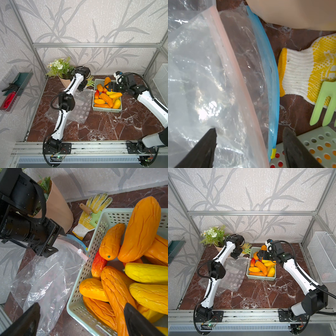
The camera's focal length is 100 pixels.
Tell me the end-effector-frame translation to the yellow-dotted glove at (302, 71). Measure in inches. 3.4 inches right, 0.6 inches up and 3.6 inches forward
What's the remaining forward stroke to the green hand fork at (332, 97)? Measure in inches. 3.6 inches
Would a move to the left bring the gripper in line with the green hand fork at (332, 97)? Nope
